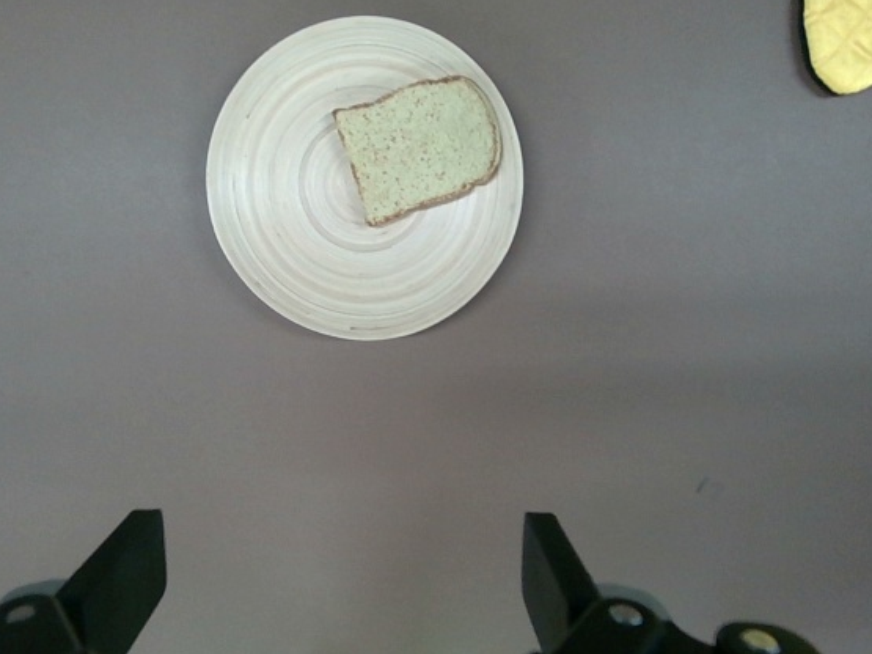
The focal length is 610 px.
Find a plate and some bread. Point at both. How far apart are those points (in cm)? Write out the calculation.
Plate: at (348, 279), depth ≈ 61.5 cm
Bread: at (420, 145), depth ≈ 57.7 cm
Difference across the image ≈ 14.3 cm
Depth difference = 61.5 - 57.7 = 3.8 cm
Distance = √(difference across the image² + depth difference²) = √(14.3² + 3.8²) = 14.8 cm
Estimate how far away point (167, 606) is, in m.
0.69
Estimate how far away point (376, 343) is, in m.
0.65
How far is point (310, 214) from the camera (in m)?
0.61
